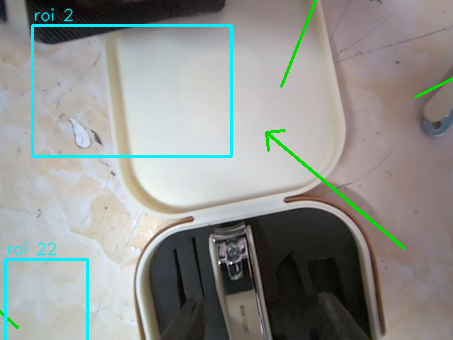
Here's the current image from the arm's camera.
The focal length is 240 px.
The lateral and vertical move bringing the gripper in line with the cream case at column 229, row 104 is 14 mm to the left and 68 mm up.
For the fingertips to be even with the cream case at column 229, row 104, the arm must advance 61 mm.
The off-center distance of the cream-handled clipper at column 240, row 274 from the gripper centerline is 8 mm to the left.
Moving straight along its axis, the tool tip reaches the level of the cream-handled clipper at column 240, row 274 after 20 mm.
